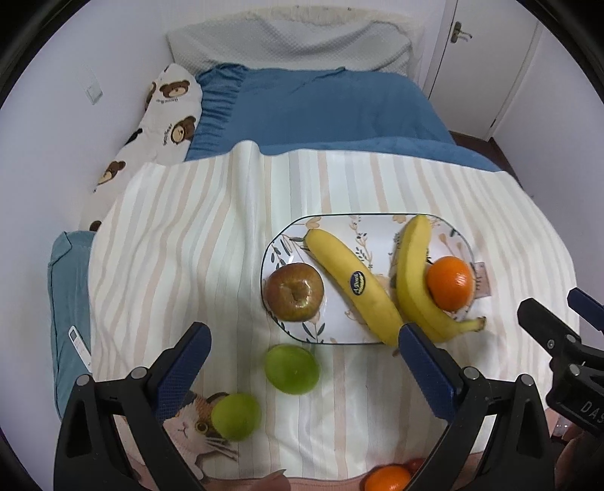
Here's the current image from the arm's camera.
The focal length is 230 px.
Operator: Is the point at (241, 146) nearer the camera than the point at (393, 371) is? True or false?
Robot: false
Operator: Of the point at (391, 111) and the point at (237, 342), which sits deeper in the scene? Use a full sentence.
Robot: Measured from the camera, the farther of the point at (391, 111) and the point at (237, 342) is the point at (391, 111).
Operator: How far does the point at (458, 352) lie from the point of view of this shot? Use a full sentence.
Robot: The point at (458, 352) lies at roughly 0.211 m from the camera.
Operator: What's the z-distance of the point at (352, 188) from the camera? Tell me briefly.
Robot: The point at (352, 188) is at a depth of 0.306 m.
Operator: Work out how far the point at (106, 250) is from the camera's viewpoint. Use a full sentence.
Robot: Measured from the camera, the point at (106, 250) is 0.281 m away.
